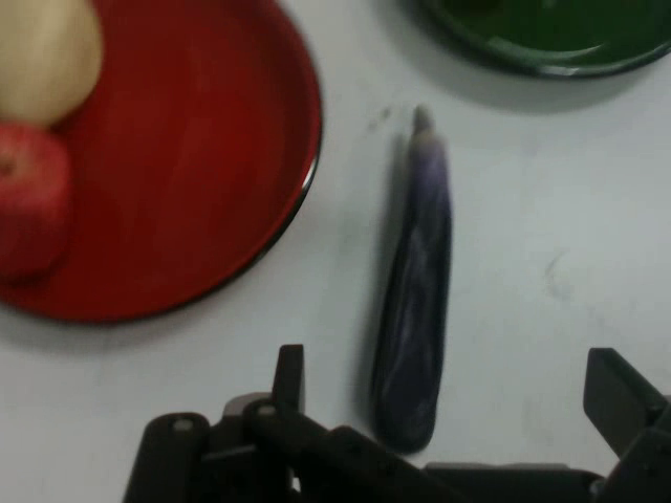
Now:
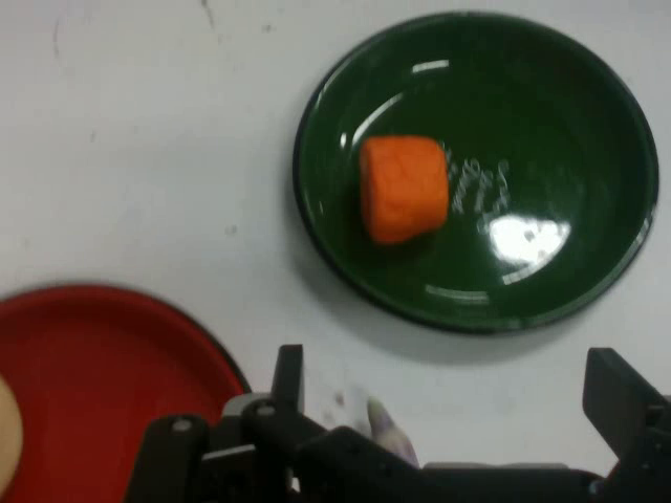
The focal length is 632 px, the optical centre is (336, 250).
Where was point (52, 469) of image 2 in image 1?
[117, 106]
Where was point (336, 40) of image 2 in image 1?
out of view
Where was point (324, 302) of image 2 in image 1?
[384, 32]
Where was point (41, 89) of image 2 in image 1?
out of view
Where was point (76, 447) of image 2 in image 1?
[140, 93]
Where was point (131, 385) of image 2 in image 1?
[199, 54]
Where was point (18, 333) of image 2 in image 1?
out of view
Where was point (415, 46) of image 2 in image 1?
out of view
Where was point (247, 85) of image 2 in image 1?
out of view
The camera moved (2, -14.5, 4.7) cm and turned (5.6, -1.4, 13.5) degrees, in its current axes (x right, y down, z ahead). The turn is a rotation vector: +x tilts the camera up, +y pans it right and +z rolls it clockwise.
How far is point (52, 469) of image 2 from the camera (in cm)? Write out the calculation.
In image 1: (117, 106)
Lens distortion: small
Without the rotation = (117, 106) rotated by (-5.6, 1.4, -13.5) degrees = (117, 222)
Parallax in y = 222 - 469 = -247 px
Pixels from centre = 222 - 250 = -28 px
Depth = (focal length × move down - pixels from centre × move ahead) / parallax = (632 × (-14.5) - (-28) × 4.7) / (-247) = (-9164 - (-131.6)) / (-247) = -9032.4 / (-247) = 36.6 cm
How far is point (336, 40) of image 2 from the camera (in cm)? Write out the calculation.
In image 1: out of view, so can't triangulate
Depth ≈ 47.4 cm
